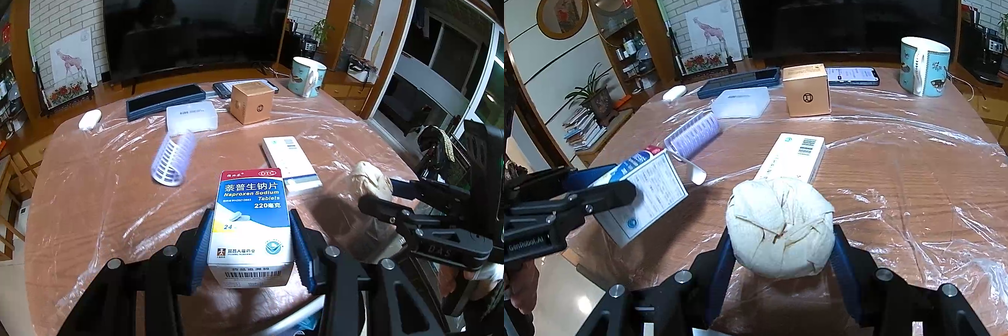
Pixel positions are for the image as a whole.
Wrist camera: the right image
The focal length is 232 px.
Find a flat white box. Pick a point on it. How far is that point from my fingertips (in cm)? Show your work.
Where the fingertips would meet: at (785, 240), depth ≈ 12.9 cm
Flat white box: at (795, 157), depth ≈ 23.0 cm
Ahead = object depth - fingertip depth = 23.0 - 12.9 = 10.1 cm
Right of the fingertips ≈ 1.0 cm
Down from the fingertips ≈ -5.6 cm
Straight-line distance = √(ahead² + right² + down²) = √(10.1² + 1.0² + (-5.6)²) = 11.6 cm
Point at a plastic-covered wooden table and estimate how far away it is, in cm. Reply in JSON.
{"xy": [907, 187], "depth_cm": 20.0}
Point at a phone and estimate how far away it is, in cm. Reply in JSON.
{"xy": [853, 75], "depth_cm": 36.4}
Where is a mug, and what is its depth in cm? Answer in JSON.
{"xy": [924, 66], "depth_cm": 26.8}
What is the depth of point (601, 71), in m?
1.357
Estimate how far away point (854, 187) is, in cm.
21.3
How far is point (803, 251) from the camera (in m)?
0.101
